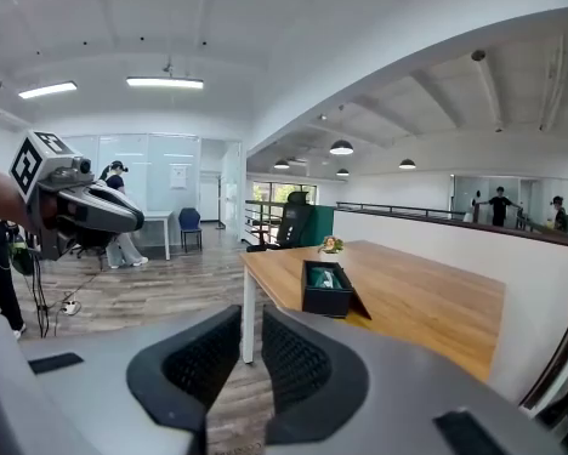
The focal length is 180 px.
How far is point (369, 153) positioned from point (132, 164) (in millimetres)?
7360

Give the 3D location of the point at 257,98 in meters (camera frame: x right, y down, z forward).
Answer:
(-0.499, -2.774, 3.390)

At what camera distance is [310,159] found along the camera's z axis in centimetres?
651.9

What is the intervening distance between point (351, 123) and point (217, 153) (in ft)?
13.10

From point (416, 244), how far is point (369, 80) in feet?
4.70

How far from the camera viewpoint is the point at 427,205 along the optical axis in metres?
4.93

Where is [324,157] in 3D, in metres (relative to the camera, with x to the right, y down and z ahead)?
(1.608, -2.685, 6.759)

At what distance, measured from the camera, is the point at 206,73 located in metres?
2.69

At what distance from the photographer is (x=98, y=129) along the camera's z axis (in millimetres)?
2293

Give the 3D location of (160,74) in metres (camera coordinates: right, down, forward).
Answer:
(-2.202, -2.846, 2.264)

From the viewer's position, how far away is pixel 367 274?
0.80 metres

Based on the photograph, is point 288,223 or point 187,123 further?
point 187,123

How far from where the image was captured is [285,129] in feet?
8.83

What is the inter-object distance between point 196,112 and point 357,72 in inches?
131.29

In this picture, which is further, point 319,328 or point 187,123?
point 187,123

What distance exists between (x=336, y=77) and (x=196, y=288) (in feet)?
9.27

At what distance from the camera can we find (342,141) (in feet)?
12.29

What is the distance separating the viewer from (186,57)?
209.7 cm

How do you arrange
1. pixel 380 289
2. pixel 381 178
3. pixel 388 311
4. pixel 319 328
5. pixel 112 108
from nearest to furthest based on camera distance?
pixel 319 328 → pixel 388 311 → pixel 380 289 → pixel 112 108 → pixel 381 178

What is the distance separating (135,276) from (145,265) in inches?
15.71

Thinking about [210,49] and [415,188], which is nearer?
[210,49]

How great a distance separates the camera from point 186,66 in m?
2.34

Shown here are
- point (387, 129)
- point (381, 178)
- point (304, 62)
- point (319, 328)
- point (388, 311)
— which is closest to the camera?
point (319, 328)
